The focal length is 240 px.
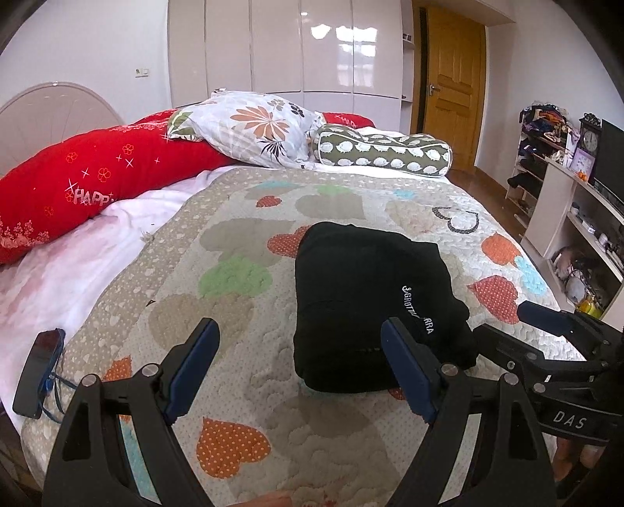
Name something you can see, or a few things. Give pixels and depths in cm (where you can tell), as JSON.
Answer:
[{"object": "wooden door", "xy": [452, 101], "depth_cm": 186.5}, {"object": "phone", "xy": [37, 374]}, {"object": "green patterned bolster", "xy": [385, 152], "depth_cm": 58.1}, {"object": "floral pillow", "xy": [257, 129], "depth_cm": 58.3}, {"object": "red bolster", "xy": [78, 187]}, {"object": "black pants", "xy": [362, 296], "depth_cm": 21.3}]

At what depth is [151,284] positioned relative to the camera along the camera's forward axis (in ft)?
0.92

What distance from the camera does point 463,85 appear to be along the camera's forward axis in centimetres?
172.3

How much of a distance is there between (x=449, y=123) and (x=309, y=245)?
2.85 metres

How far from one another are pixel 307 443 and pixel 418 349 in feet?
0.43

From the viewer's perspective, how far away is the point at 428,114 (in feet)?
6.56

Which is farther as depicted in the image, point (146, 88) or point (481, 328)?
point (146, 88)

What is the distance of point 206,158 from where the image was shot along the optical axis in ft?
1.99

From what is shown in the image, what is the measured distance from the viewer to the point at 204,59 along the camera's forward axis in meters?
1.51

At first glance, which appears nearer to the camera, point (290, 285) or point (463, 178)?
point (290, 285)

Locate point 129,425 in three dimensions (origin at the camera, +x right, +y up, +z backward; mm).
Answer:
(-154, -154, -133)

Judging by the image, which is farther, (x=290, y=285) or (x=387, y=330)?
(x=290, y=285)

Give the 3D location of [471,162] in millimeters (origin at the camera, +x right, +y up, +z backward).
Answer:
(2162, 1168, -2285)

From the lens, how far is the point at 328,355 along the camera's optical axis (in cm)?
16.2

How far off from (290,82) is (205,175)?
1612 mm

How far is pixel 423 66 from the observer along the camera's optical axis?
5.758 ft

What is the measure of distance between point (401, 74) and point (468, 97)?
1.16 meters

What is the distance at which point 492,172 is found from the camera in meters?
2.01
